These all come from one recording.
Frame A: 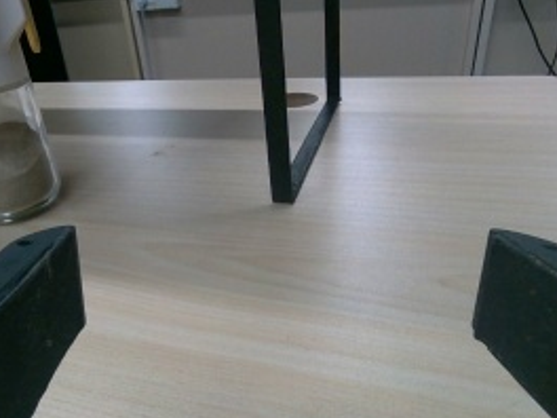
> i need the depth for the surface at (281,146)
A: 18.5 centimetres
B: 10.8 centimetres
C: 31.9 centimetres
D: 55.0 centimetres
C
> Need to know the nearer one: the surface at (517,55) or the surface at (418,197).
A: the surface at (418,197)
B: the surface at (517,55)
A
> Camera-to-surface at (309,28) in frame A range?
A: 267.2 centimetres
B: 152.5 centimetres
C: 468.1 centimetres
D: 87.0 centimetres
B
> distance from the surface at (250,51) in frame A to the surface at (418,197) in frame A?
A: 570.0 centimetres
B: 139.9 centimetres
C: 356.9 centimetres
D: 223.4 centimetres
B
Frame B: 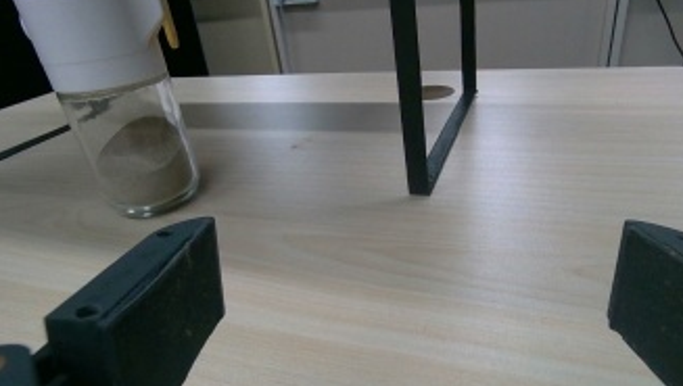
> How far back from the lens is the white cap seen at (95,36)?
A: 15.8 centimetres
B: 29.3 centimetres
B
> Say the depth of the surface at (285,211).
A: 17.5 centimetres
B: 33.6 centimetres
B
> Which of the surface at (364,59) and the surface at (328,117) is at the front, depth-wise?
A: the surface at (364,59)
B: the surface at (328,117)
B
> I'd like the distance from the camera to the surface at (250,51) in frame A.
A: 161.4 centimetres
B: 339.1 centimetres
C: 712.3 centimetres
A
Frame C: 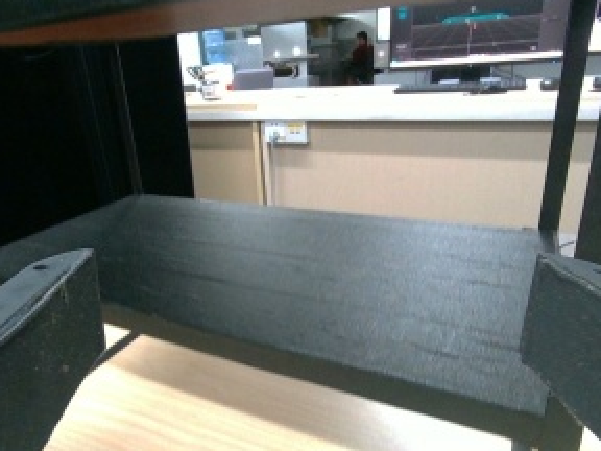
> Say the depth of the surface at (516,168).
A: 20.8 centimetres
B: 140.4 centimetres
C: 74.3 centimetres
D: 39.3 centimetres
B
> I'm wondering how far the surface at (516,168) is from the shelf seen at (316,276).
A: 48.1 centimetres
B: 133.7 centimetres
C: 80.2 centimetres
B
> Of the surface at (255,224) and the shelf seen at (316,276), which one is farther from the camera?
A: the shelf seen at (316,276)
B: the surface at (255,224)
B
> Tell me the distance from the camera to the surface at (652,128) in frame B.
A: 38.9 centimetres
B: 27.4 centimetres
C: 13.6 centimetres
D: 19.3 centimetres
A
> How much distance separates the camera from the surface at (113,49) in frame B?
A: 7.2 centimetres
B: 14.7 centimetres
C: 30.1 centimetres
C
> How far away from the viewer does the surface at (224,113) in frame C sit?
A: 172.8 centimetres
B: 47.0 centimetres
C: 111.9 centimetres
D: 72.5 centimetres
A
